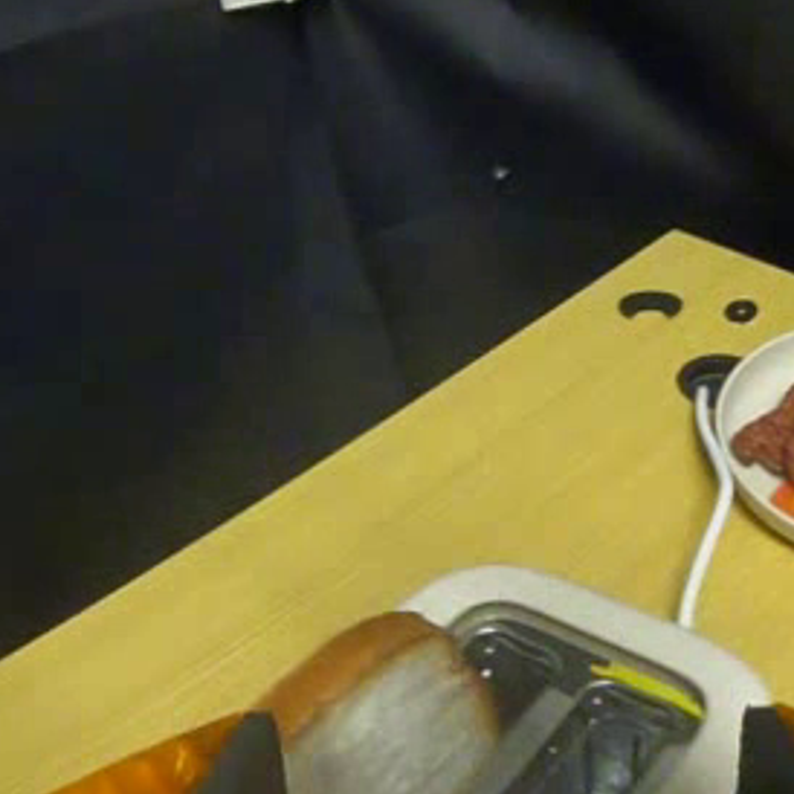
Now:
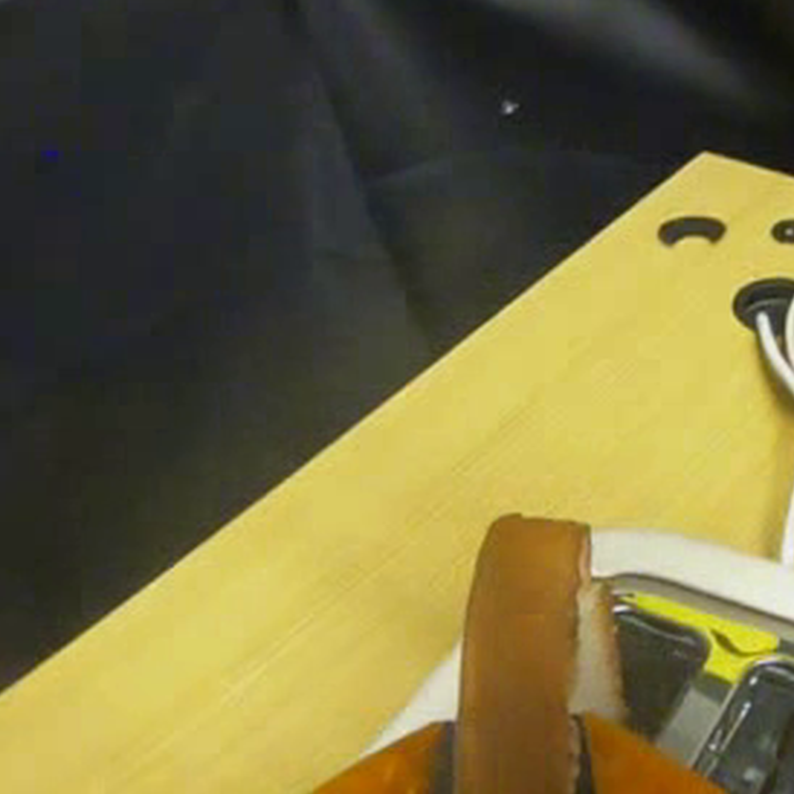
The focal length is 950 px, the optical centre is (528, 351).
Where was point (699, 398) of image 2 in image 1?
[632, 461]
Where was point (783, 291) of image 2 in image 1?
[723, 367]
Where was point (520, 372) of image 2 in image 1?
[471, 425]
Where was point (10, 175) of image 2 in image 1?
[26, 204]
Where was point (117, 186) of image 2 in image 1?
[125, 222]
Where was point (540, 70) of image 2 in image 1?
[530, 139]
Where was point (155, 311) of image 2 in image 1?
[150, 340]
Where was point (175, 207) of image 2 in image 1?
[178, 244]
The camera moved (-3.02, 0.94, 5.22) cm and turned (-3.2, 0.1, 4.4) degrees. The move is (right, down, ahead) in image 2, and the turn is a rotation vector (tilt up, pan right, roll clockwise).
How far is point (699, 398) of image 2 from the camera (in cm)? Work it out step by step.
In image 1: (632, 461)
Lens distortion: too large to triangulate
Depth by eye ≈ 52.3 cm
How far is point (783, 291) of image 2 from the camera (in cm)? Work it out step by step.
In image 1: (723, 367)
Lens distortion: too large to triangulate
Depth by eye ≈ 59.5 cm
